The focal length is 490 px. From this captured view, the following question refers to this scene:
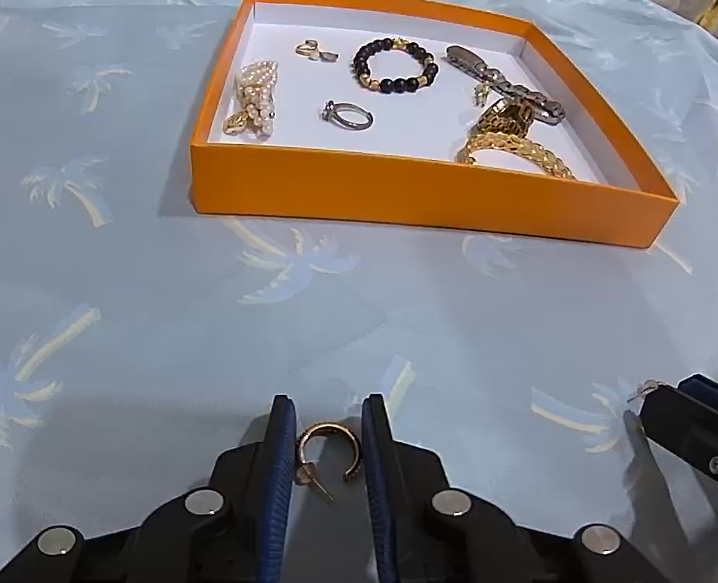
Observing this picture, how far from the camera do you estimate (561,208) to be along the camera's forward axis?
0.600ft

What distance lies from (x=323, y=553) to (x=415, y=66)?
274mm

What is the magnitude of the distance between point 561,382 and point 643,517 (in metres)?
0.054

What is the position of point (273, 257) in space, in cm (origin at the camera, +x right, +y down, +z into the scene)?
(-2.9, -1.2, 16.6)

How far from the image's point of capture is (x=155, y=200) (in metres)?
0.176

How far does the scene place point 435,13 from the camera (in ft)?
0.989

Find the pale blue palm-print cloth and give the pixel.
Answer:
(9,283)

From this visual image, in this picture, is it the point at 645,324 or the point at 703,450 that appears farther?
the point at 645,324

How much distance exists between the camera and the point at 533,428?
13.9cm

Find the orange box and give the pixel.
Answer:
(431, 207)

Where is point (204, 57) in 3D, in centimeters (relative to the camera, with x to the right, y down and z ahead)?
(-9.1, -14.0, 25.9)

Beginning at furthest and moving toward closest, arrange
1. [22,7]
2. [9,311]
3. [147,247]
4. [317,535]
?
[22,7] → [147,247] → [9,311] → [317,535]

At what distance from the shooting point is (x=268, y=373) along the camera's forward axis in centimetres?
13.8

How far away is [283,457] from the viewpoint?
3.75 inches

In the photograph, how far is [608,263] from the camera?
19.5 centimetres

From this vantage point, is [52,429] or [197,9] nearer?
[52,429]

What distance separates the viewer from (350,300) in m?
0.160

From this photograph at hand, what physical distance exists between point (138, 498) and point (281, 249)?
0.315ft

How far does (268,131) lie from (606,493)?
196 millimetres
